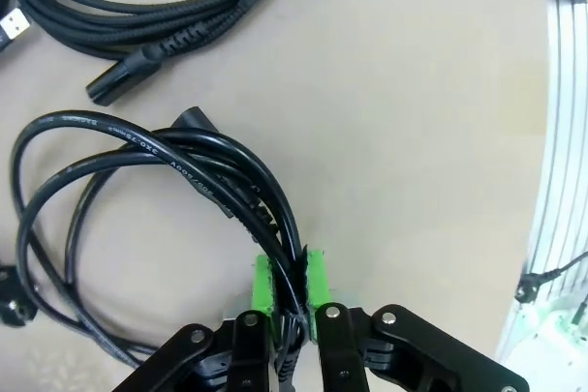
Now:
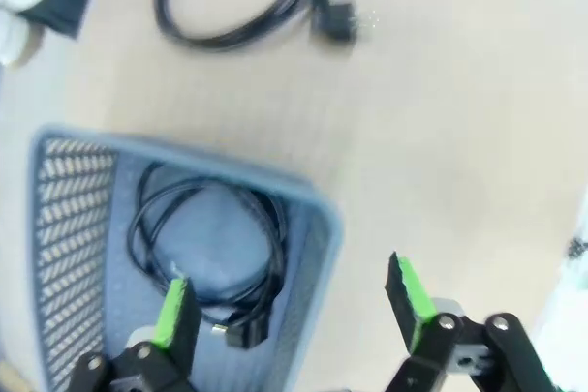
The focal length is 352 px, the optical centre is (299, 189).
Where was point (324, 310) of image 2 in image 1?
out of view
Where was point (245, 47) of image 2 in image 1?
out of view
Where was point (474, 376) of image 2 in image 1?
on the gripper
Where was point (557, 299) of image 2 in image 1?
[512, 336]
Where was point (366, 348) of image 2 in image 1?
out of view
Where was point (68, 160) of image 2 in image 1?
out of view
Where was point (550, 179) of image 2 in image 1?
hidden
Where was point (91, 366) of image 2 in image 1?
on the gripper
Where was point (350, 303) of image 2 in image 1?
out of view
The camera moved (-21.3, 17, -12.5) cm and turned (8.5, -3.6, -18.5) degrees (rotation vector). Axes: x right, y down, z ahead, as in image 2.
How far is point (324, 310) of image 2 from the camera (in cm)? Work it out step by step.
Match in image 1: out of view, so can't triangulate
Depth: about 34.3 cm
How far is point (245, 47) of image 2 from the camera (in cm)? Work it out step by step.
Match in image 1: out of view, so can't triangulate
Depth: about 30.0 cm
